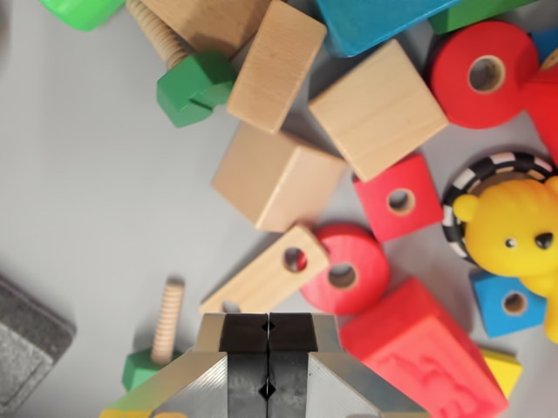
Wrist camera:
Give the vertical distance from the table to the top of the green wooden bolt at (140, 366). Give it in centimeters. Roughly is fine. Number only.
3
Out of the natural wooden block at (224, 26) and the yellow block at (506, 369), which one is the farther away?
yellow block
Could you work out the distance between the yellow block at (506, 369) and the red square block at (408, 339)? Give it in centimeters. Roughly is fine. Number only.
9
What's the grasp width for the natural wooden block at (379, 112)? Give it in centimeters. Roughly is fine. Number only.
4
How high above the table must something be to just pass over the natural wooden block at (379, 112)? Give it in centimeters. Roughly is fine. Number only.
2
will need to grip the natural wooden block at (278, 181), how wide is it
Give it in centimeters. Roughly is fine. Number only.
6
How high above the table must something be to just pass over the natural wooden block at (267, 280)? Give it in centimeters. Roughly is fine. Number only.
2
